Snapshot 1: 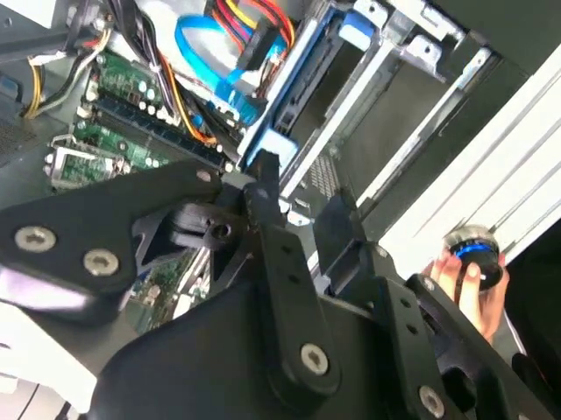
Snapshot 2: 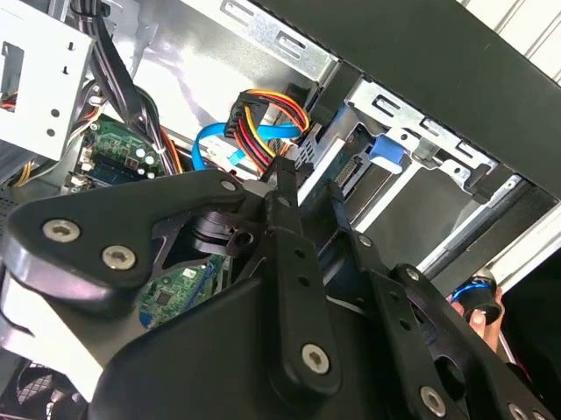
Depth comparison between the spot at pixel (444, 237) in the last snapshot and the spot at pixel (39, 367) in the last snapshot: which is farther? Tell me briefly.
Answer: It's the spot at pixel (39, 367) in the last snapshot.
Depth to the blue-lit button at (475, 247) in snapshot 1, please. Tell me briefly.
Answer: Roughly 40.9 cm from the viewpoint.
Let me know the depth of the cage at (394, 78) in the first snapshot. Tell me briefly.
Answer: It's roughly 31.9 cm from the lens.
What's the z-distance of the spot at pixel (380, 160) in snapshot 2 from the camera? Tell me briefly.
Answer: Depth: 16.6 cm.
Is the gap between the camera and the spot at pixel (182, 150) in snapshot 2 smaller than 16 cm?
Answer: No
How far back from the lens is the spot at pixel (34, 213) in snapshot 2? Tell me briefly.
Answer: Estimated at 6.7 cm.
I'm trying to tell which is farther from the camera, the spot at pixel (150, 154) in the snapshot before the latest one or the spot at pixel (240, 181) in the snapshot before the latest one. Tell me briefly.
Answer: The spot at pixel (150, 154) in the snapshot before the latest one, it's more distant.
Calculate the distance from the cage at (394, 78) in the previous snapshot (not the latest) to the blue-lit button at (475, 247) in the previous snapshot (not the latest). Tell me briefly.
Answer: Somewhere around 22.7 cm.
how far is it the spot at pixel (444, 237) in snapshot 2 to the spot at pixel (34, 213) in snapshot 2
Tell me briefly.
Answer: Around 19.0 cm, point to point.
